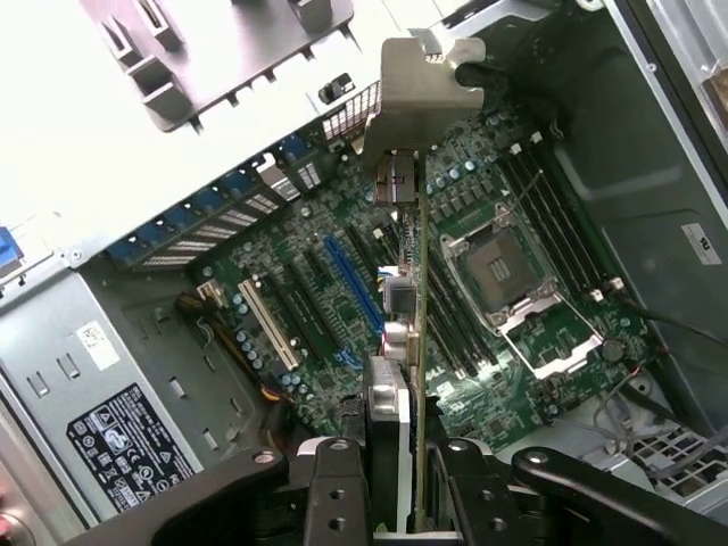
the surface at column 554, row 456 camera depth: 0.10 m.
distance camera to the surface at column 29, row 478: 0.42 m.
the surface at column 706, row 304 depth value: 0.31 m.
